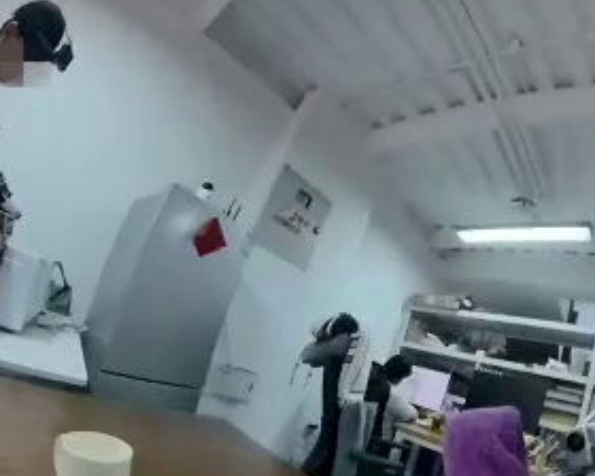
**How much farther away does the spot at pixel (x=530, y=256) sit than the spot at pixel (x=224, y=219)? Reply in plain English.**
Around 4.9 feet, I think.

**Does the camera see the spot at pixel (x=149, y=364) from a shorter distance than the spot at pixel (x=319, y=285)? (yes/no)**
yes

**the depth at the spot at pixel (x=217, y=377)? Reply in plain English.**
Around 6.7 feet.

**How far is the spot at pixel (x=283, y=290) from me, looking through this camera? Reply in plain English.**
7.9 feet.

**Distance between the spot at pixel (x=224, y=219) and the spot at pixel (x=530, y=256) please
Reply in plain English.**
11.3 feet or so.

